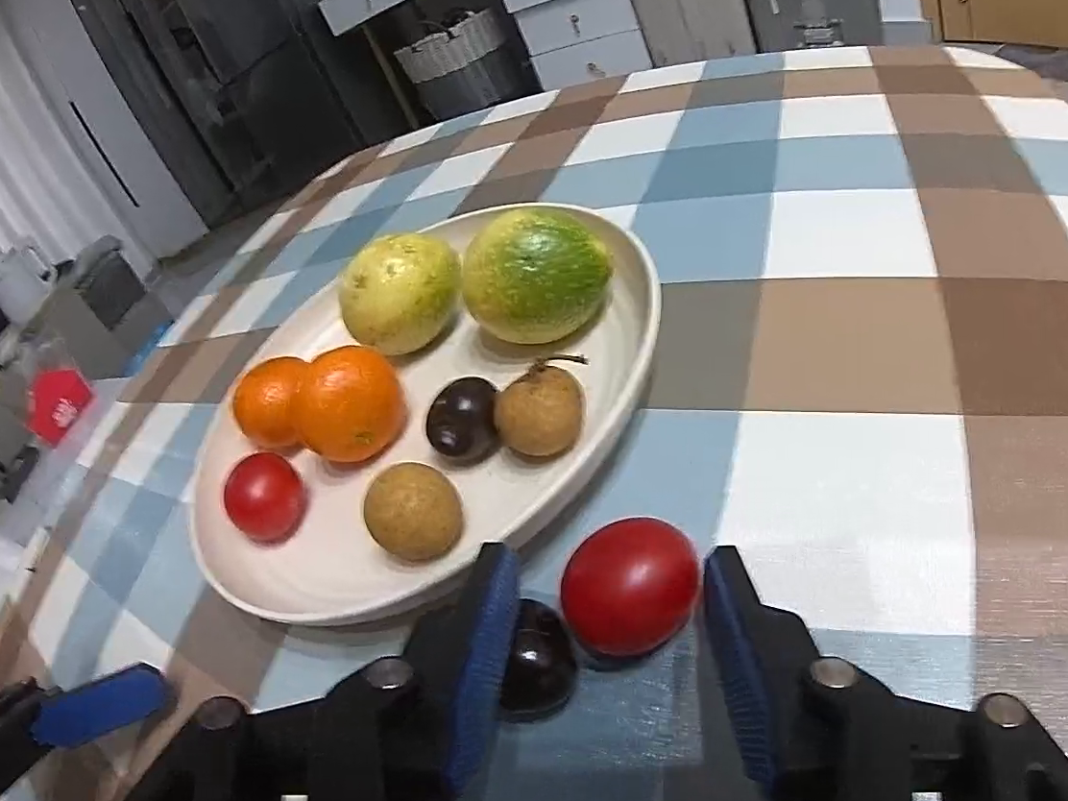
Would a hand coming straight in from the left edge of the frame pass the dark purple round fruit at pixel (460, 420)'s horizontal position before reaching the red tomato at pixel (630, 585)'s? Format: JSON -> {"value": "yes"}
Going left to right through the image, is the dark purple round fruit at pixel (460, 420) the first of the dark purple round fruit at pixel (460, 420) and the red tomato at pixel (630, 585) you would count? Format: JSON -> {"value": "yes"}
If the picture were mirrored top-to-bottom, would the dark purple round fruit at pixel (460, 420) then sit nearer the bottom edge than the red tomato at pixel (630, 585)? Format: JSON -> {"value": "yes"}
